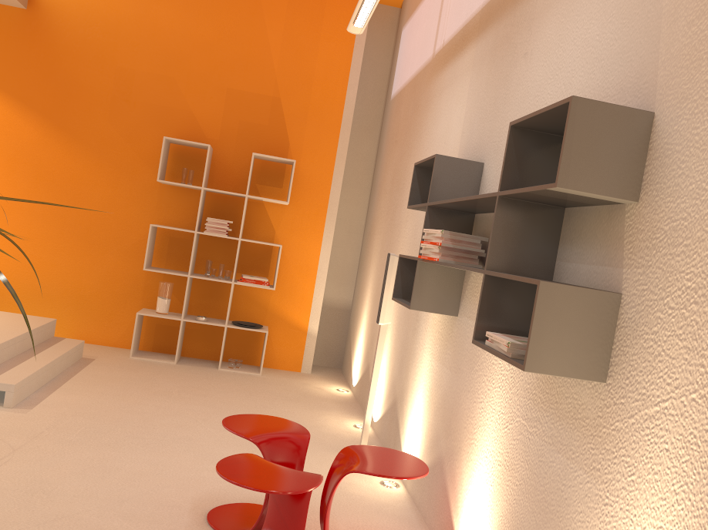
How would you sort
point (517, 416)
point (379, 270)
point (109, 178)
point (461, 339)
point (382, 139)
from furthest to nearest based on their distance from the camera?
point (382, 139) > point (109, 178) > point (379, 270) > point (461, 339) > point (517, 416)

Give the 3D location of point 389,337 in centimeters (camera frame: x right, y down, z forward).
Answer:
(26, 53, 501)

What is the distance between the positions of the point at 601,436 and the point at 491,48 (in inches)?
92.5

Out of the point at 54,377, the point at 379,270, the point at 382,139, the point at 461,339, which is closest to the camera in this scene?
the point at 461,339

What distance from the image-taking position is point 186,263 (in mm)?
6530

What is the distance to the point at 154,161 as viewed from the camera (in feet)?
21.1

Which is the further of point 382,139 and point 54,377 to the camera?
point 382,139

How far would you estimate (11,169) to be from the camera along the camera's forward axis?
247 inches

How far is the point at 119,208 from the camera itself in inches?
253

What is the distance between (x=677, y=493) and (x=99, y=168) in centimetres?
590

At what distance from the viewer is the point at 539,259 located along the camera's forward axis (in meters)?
2.42

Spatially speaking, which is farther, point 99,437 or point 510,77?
point 99,437

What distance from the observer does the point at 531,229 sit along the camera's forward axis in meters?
2.41

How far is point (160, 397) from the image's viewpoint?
16.4 feet

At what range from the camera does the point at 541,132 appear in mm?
2400

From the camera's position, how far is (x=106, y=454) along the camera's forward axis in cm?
369

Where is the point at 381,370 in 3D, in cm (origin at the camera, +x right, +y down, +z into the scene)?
(21, 80, 512)

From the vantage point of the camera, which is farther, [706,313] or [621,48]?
[621,48]

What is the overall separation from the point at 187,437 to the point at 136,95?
3589mm

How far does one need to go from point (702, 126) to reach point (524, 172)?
0.74 metres

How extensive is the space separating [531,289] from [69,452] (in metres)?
2.61

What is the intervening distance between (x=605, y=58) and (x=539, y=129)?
1.03 ft

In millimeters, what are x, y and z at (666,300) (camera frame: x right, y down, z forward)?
(802, 92, 1749)
